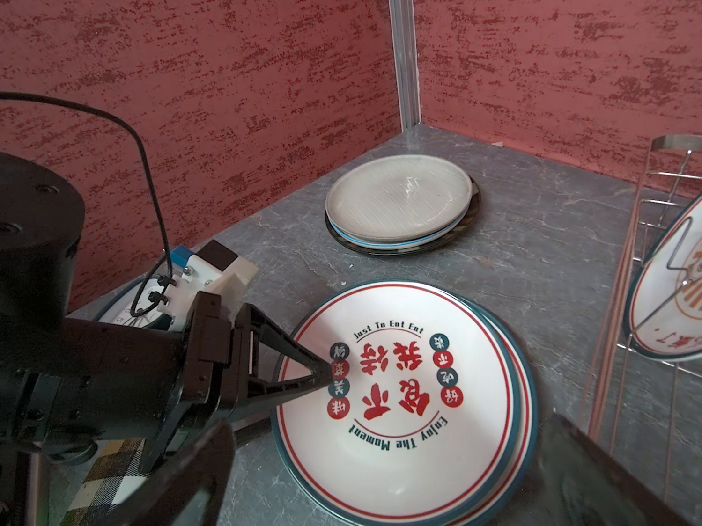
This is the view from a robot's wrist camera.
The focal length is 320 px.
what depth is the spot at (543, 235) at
Approximately 37.9 cm.

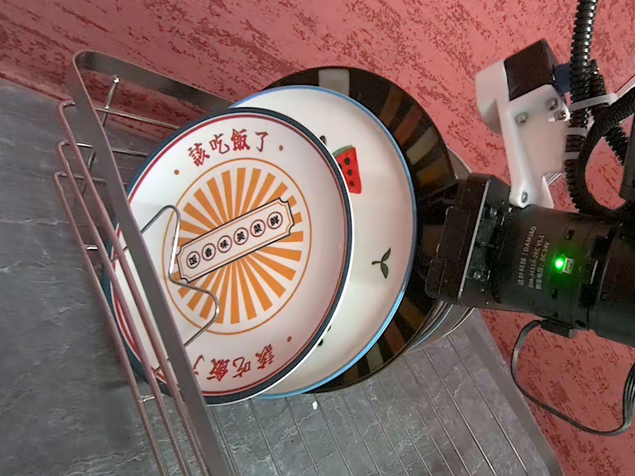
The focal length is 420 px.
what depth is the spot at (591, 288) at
Approximately 17.5 cm.

